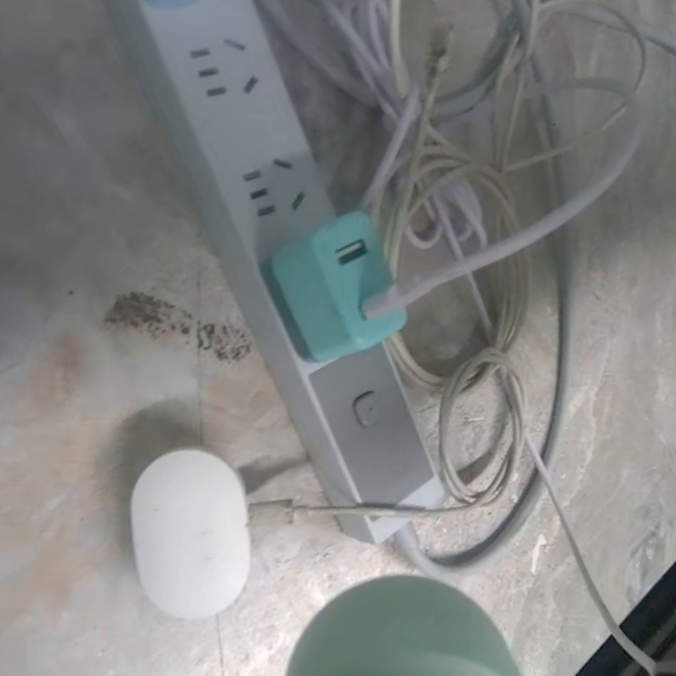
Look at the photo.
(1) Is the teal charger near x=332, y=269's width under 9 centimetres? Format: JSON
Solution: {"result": true}
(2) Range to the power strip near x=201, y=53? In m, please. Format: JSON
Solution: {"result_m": 0.210}
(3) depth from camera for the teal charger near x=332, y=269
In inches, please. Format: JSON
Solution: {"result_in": 7.4}
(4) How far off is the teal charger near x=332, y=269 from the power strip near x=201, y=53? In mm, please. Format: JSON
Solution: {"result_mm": 97}
